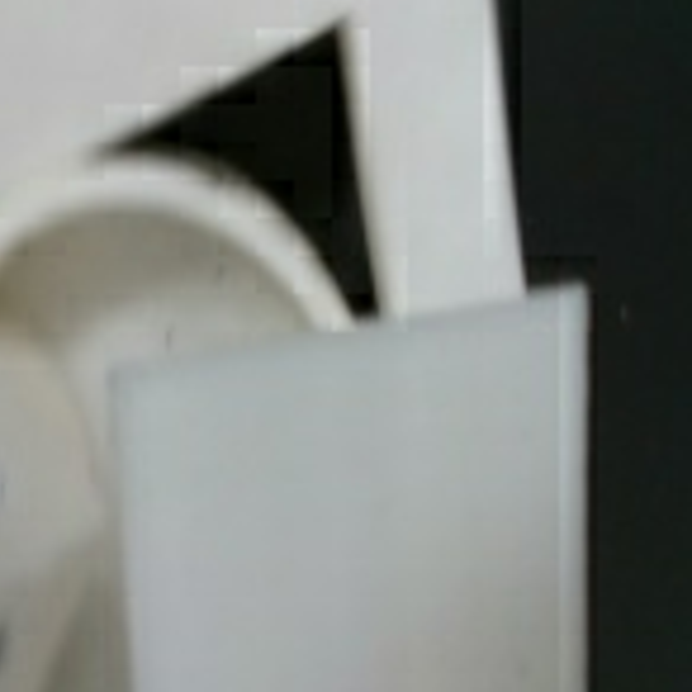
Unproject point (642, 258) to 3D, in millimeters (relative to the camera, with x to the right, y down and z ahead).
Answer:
(57, -9, 150)

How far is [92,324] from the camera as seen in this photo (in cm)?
13.9

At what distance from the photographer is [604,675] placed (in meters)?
0.158

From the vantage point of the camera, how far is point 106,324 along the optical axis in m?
0.139

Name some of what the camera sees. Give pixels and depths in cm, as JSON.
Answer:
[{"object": "stool", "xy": [239, 305], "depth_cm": 13.9}]

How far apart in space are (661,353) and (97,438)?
0.111 metres

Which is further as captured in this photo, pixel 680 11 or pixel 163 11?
pixel 680 11

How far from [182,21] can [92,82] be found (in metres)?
0.015

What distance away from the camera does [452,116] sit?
0.383 feet

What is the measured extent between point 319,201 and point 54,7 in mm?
52

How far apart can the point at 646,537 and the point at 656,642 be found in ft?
0.043

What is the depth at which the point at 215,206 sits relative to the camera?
11.9cm

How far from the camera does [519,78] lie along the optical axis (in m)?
0.145

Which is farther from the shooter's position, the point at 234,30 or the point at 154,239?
the point at 154,239

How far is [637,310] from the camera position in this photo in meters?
0.151

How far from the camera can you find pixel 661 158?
14.8cm

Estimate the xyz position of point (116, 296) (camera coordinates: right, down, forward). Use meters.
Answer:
(-0.043, -0.005, 0.138)
